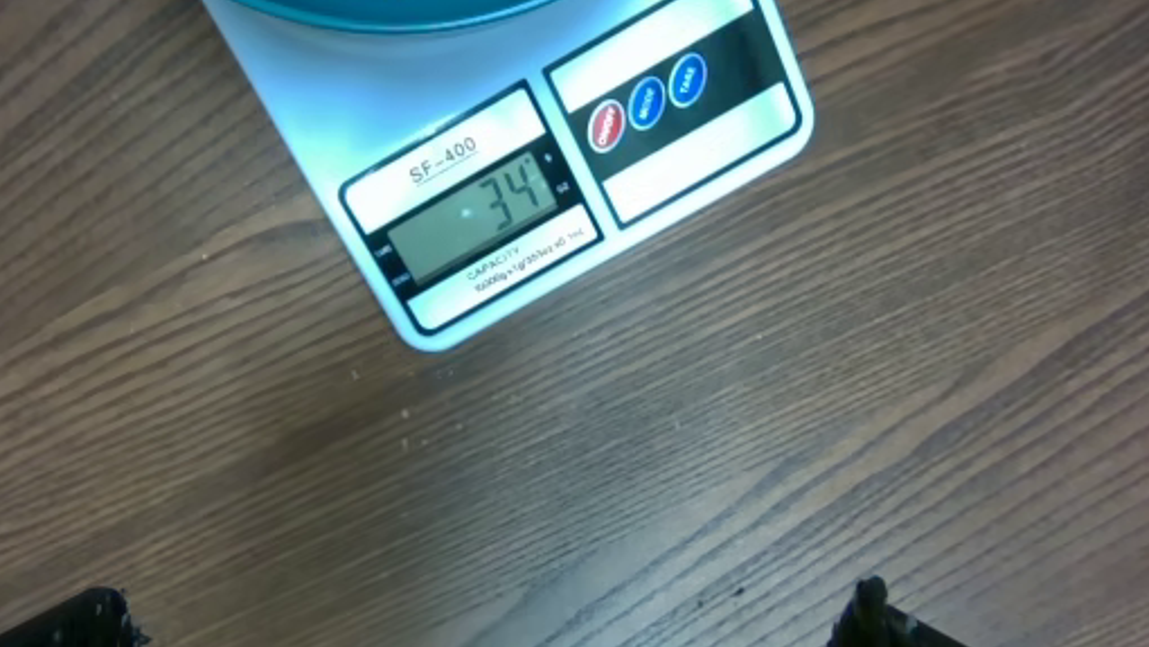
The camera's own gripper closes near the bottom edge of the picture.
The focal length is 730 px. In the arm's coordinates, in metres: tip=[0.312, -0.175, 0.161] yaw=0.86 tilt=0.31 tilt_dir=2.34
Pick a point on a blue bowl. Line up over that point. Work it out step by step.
Blue bowl: pixel (474, 10)
Spot straight below the gripper: (477, 399)
Error right in the picture: about -0.003 m
Error up in the picture: about 0.098 m
Picture right, in the arm's axes = (cos(yaw), sin(yaw)) = (cos(0.86), sin(0.86)) = (0.652, 0.758)
Picture up, in the arm's axes = (-sin(yaw), cos(yaw)) = (-0.758, 0.652)
Move = error right * picture right + error up * picture up = -0.003 * (0.652, 0.758) + 0.098 * (-0.758, 0.652) = (-0.076, 0.062) m
New position = tip + move = (0.312, -0.175) + (-0.076, 0.062) = (0.236, -0.113) m
Distance to move = sqrt((-0.076)^2 + 0.062^2) = 0.098 m
Lined up before the move (within 0.02 m)? 0.098 >= 0.02, so no
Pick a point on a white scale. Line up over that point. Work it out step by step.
White scale: pixel (508, 145)
Spot straight below the gripper: (477, 399)
Error right in the picture: about 0.009 m
Error up in the picture: about 0.084 m
Picture right, in the arm's axes = (cos(yaw), sin(yaw)) = (cos(0.86), sin(0.86)) = (0.652, 0.758)
Picture up, in the arm's axes = (-sin(yaw), cos(yaw)) = (-0.758, 0.652)
Move = error right * picture right + error up * picture up = 0.009 * (0.652, 0.758) + 0.084 * (-0.758, 0.652) = (-0.058, 0.062) m
New position = tip + move = (0.312, -0.175) + (-0.058, 0.062) = (0.254, -0.113) m
Distance to move = sqrt((-0.058)^2 + 0.062^2) = 0.085 m
Lined up before the move (within 0.02 m)? 0.085 >= 0.02, so no
